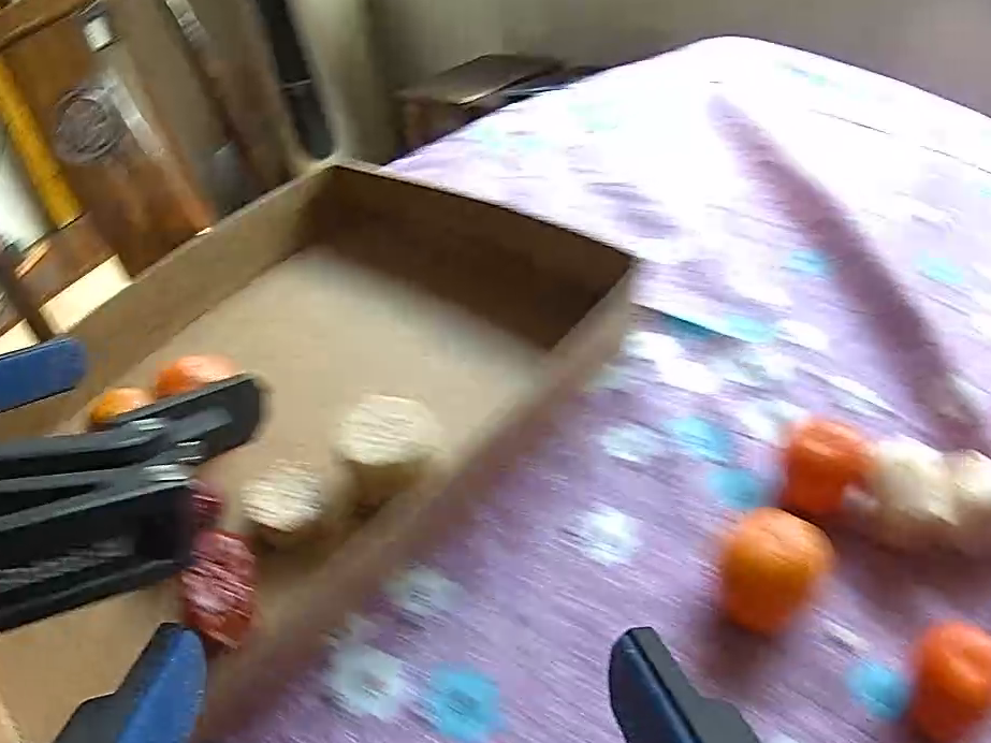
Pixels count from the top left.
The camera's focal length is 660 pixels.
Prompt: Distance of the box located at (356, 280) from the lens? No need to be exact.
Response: 33 centimetres

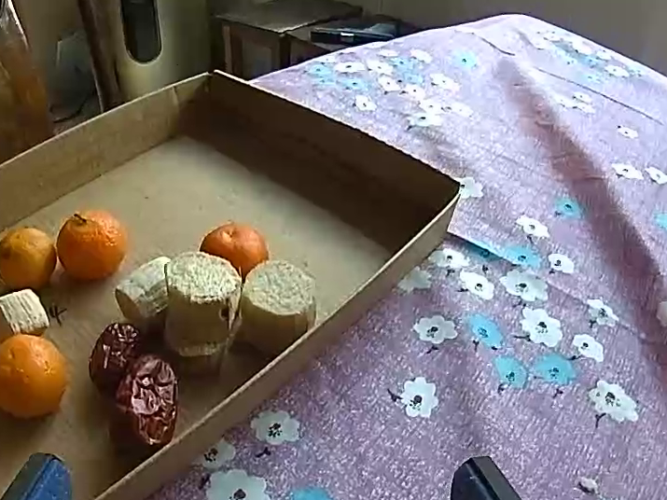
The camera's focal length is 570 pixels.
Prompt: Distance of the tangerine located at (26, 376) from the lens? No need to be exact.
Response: 22 centimetres

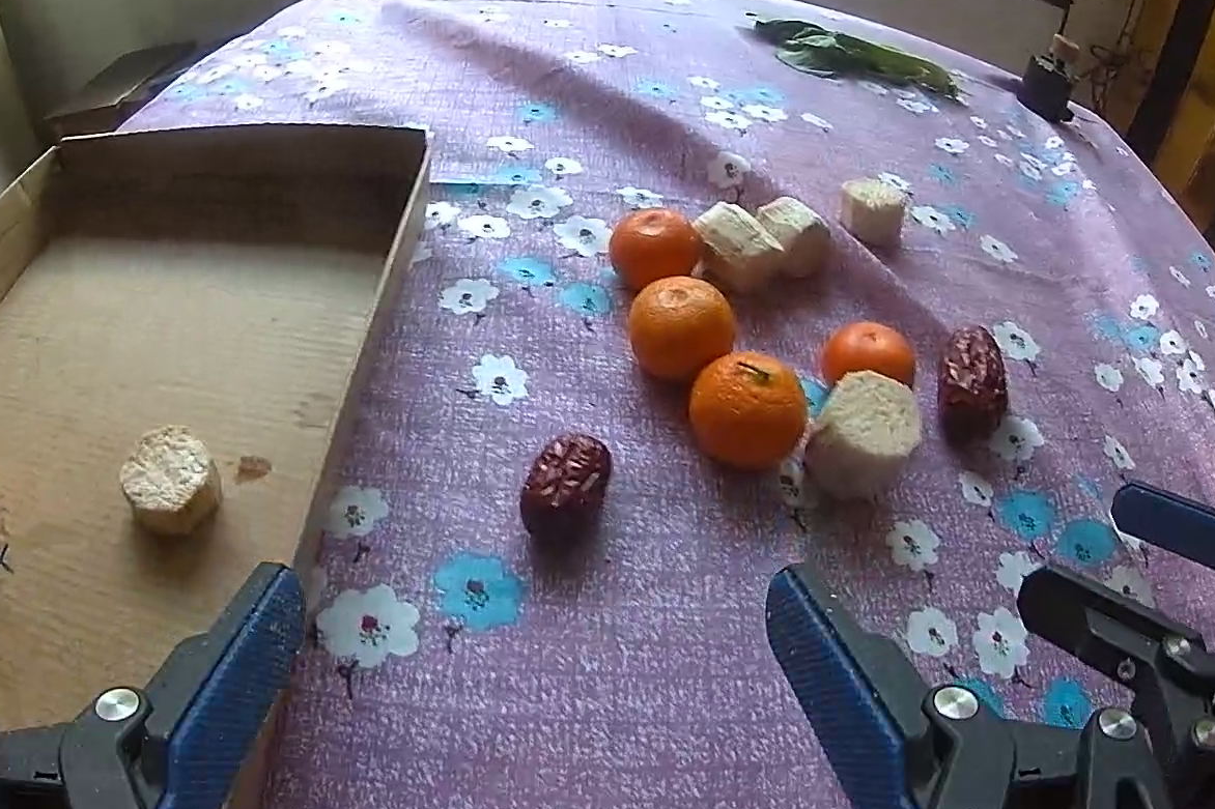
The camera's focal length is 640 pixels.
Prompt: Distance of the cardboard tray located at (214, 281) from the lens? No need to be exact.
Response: 23 centimetres

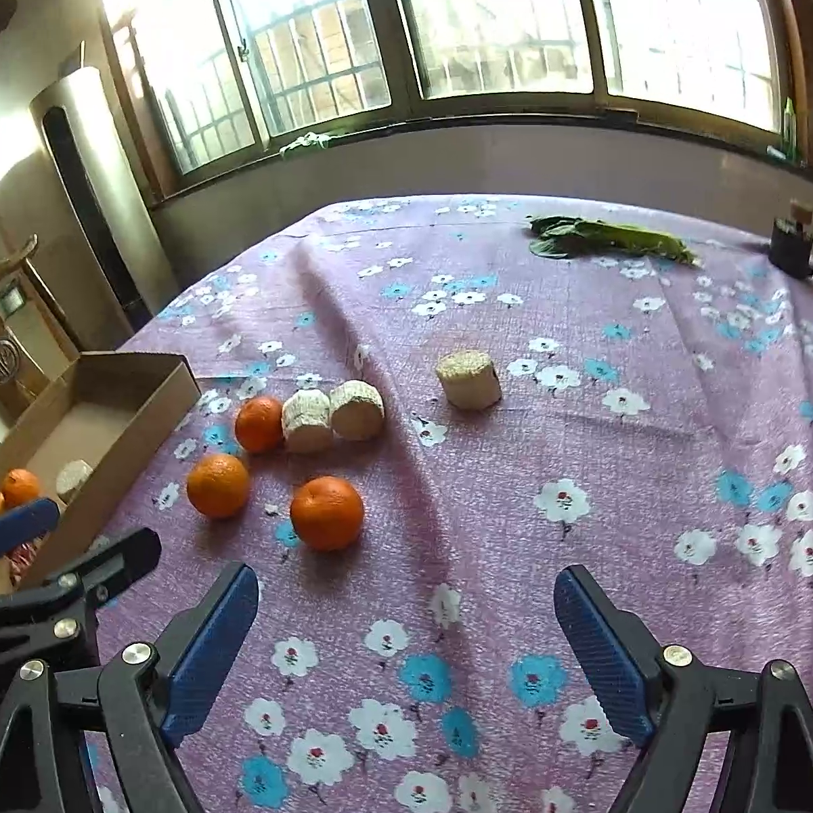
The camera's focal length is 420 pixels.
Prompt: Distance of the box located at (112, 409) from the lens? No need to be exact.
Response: 32 centimetres

